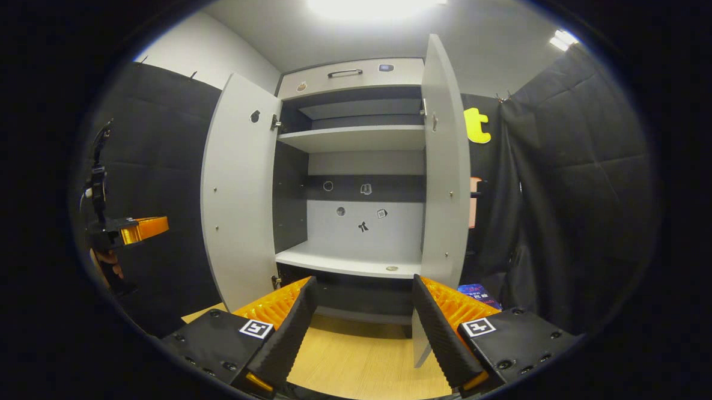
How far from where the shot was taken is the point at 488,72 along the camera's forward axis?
35.61 inches

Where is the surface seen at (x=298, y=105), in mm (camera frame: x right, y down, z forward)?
(-221, -400, 624)

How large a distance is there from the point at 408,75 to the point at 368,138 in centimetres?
26.6

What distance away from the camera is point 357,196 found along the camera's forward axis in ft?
2.692

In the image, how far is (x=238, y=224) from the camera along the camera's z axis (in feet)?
1.448

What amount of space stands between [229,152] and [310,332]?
0.714 m

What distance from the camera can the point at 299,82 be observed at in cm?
53.8

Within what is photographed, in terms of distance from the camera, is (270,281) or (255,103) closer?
(255,103)

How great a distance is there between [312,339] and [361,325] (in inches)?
7.77

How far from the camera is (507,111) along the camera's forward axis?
2.651 ft

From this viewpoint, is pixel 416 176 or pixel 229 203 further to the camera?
pixel 416 176

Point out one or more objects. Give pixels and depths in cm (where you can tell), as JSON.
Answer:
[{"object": "handle", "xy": [345, 72], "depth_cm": 50.0}, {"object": "wooden floor", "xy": [363, 356]}, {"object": "white double-door shoe cabinet", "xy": [357, 137], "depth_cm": 56.8}, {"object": "book", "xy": [474, 290], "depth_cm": 68.2}]

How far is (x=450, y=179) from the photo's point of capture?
0.246 m

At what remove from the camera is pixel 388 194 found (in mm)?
783

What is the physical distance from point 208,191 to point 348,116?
64.4 cm

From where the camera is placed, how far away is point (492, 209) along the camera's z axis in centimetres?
92.0

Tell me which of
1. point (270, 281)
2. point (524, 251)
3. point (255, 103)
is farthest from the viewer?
point (524, 251)

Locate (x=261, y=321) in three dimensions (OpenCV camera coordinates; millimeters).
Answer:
(-53, 75, 77)
